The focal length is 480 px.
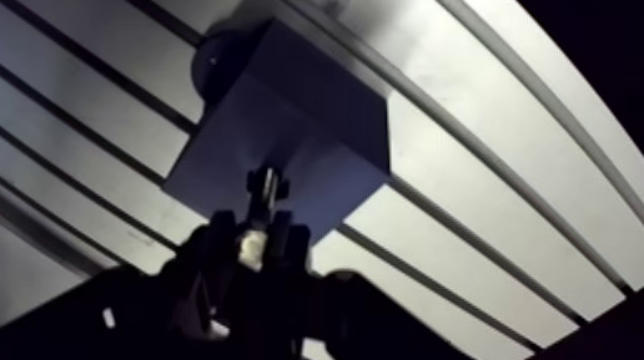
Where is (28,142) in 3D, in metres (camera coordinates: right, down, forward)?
(-0.208, -0.026, 0.291)

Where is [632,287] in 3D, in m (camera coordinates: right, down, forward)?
(0.252, 0.088, 0.323)

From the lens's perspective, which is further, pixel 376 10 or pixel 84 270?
pixel 84 270

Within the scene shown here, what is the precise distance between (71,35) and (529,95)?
26.2 centimetres

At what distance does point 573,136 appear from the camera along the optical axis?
0.840 ft

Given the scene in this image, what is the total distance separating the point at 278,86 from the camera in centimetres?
18.4

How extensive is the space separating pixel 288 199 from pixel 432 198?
4.53 inches

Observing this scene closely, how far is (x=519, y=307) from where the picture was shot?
346mm

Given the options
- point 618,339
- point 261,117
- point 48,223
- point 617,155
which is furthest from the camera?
point 618,339

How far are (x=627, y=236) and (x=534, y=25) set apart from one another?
181mm

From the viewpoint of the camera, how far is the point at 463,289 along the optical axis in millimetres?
336

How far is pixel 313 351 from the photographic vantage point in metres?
0.40

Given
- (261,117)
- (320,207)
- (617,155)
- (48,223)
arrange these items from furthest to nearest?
(48,223) > (617,155) > (320,207) > (261,117)

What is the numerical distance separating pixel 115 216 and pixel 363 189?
0.690 feet

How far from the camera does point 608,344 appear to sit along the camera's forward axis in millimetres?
1830

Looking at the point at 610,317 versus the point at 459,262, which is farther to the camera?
the point at 610,317

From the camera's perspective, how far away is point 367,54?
0.799ft

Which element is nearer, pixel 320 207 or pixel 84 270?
pixel 320 207

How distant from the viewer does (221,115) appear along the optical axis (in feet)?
0.61

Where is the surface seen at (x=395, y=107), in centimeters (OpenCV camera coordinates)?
(3.9, -3.9, 25.4)

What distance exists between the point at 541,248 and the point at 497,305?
66 millimetres

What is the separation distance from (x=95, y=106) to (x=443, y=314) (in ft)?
0.96

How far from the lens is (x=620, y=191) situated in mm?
278
